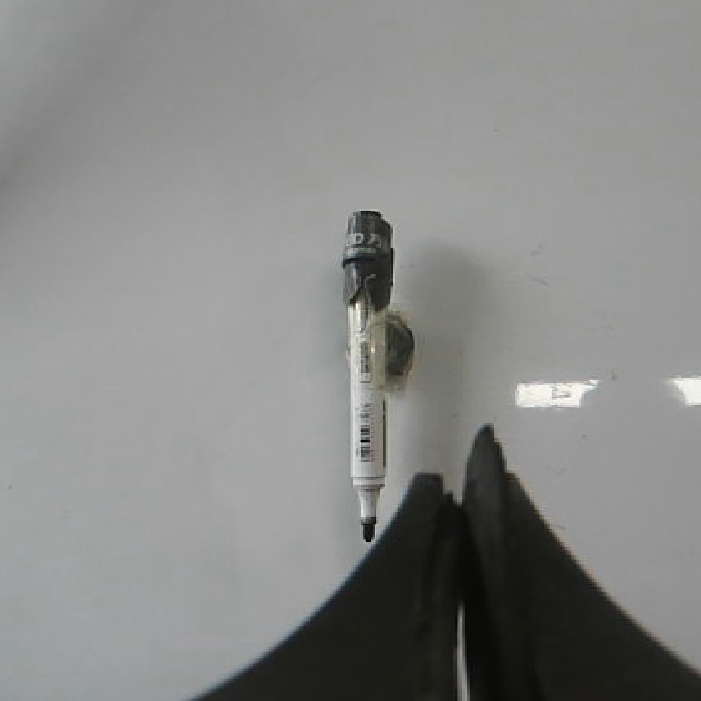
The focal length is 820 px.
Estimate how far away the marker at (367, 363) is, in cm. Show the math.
Actual span ~ 13.5 cm
Endpoints: (367, 211), (367, 539)
Span in the image = 539 - 211 = 328 px
Depth = focal length * actual span / span in the image = 820 * 13.5 / 328 = 33.8 cm
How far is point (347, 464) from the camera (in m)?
0.357
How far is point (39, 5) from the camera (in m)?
0.392
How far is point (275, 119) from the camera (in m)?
0.383
